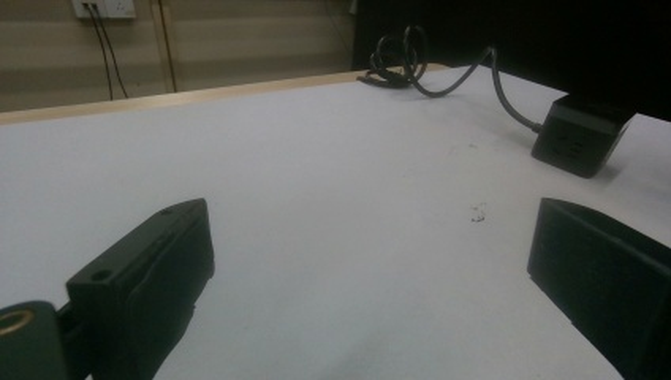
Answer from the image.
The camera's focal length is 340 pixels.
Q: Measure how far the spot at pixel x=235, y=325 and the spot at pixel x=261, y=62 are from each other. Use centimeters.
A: 149.4 cm.
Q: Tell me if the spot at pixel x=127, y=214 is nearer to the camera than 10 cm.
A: No.
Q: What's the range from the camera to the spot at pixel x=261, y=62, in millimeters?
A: 1498 mm.
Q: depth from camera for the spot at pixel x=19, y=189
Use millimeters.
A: 236 mm.
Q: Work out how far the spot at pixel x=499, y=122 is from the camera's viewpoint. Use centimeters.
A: 42.4 cm.
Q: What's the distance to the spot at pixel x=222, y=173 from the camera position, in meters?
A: 0.276 m.
